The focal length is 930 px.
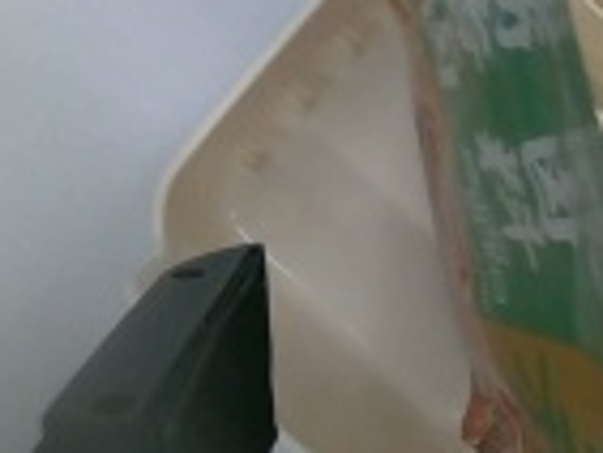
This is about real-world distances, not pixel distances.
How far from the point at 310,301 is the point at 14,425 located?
118 millimetres

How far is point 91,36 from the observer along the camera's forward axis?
0.345 meters

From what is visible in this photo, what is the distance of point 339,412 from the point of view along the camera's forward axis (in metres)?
0.303

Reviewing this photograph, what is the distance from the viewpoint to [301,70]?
1.040 ft

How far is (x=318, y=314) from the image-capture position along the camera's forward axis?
0.336 m

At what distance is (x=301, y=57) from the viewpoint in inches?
12.06

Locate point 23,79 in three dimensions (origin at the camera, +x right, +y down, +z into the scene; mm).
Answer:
(-95, -52, 349)

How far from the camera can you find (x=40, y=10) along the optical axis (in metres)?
0.346

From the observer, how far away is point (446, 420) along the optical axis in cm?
33.0

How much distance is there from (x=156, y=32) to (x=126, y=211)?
0.064 m

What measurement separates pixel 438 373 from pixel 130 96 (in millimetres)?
147

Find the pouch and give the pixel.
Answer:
(536, 207)

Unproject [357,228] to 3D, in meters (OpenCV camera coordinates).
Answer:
(0.021, 0.001, 0.333)

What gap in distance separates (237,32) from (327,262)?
87 mm

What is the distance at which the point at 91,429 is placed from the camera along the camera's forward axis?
0.236 ft
